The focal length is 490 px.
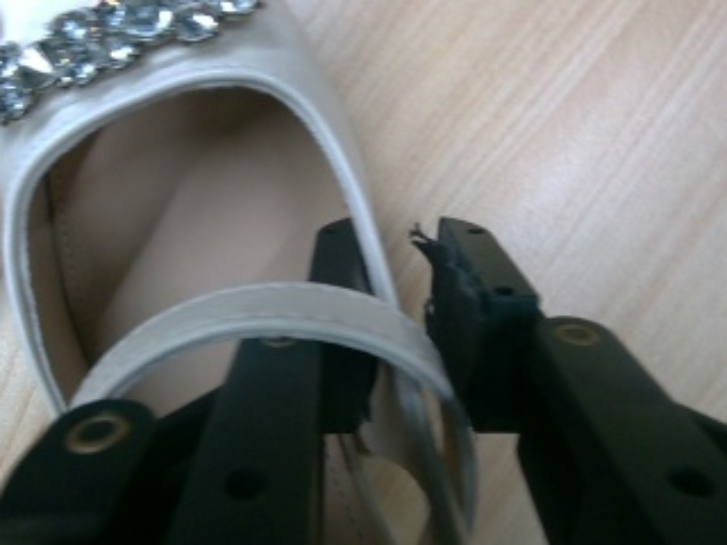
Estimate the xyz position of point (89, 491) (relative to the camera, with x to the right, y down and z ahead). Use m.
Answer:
(-0.029, 0.023, 0.052)

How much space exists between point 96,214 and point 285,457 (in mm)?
99

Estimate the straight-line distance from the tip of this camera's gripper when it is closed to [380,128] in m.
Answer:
0.035

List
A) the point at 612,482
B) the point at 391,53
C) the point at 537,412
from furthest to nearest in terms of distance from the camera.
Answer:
1. the point at 391,53
2. the point at 537,412
3. the point at 612,482

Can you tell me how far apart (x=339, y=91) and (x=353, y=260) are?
54 mm

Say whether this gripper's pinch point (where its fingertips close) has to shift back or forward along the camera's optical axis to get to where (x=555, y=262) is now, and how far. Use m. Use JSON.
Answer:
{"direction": "forward", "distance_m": 0.018}

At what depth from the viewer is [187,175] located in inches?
4.91

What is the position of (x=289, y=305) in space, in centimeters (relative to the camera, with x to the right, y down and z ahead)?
(-1.1, 0.5, 7.6)

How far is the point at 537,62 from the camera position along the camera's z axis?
0.121 meters

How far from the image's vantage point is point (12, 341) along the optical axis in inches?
5.08

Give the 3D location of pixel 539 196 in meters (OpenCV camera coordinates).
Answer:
(0.045, -0.019, 0.125)

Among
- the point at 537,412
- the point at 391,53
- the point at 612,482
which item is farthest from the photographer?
the point at 391,53

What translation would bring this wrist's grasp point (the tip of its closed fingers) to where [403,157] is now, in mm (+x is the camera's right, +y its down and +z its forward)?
(5, -24, 16)

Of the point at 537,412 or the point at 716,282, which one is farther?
the point at 716,282

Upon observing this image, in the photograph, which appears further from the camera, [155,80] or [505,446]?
[505,446]

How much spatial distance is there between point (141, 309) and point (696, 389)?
147 mm

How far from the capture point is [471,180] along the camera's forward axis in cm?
12.4

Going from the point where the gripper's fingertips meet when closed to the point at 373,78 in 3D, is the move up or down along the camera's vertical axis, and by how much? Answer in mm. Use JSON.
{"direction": "up", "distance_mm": 44}

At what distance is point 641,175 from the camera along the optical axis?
12.4 centimetres

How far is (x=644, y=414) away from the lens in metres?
0.060

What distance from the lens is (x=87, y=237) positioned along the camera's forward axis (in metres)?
0.126

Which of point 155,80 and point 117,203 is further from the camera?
point 117,203

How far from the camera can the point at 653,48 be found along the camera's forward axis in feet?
0.396

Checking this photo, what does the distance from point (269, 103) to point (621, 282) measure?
3.96 inches

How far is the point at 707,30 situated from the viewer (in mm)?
120

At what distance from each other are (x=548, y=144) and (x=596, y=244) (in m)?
0.028

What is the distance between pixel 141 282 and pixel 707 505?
0.402 ft
